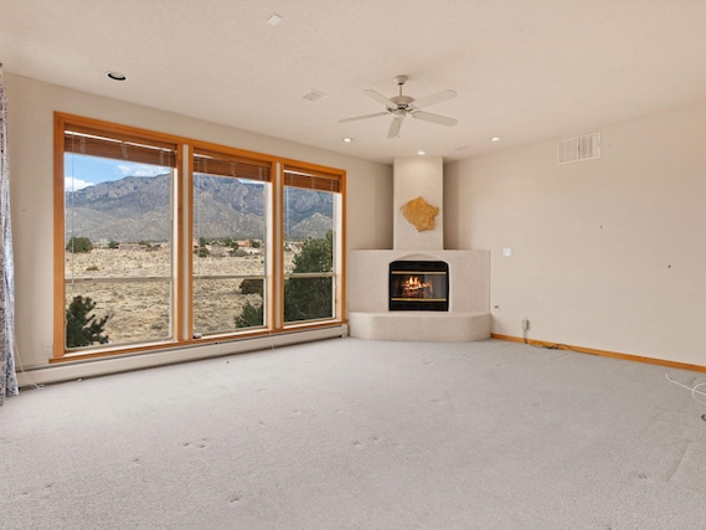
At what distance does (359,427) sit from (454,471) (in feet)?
2.61

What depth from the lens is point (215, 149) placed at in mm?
5099

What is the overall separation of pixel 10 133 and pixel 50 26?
4.39 ft

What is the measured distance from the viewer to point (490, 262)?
20.7 ft

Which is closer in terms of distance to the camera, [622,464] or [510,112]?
[622,464]

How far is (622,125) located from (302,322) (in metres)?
4.80

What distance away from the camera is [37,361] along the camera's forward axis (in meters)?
3.95

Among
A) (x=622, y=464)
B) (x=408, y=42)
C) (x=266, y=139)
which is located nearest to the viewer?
(x=622, y=464)

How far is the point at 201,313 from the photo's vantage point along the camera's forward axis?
5.13 metres

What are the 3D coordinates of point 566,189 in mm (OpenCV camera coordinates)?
(2792, -990, 5412)

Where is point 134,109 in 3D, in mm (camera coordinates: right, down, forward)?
(-2331, -1656, 4496)

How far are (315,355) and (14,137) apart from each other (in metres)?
3.69

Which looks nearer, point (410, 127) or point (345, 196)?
point (410, 127)

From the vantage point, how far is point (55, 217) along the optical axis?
160 inches

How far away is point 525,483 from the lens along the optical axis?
2155mm

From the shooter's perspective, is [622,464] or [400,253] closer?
[622,464]

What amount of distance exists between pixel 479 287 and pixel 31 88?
5.82 metres

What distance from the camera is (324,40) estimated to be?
10.2 feet

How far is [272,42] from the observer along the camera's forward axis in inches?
124

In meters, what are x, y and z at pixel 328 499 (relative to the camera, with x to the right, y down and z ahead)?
(-0.12, 1.13, 2.02)

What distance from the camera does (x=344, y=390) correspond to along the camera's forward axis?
373 centimetres

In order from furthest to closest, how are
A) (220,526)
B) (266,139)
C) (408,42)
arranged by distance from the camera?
(266,139)
(408,42)
(220,526)

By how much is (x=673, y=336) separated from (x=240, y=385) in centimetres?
464
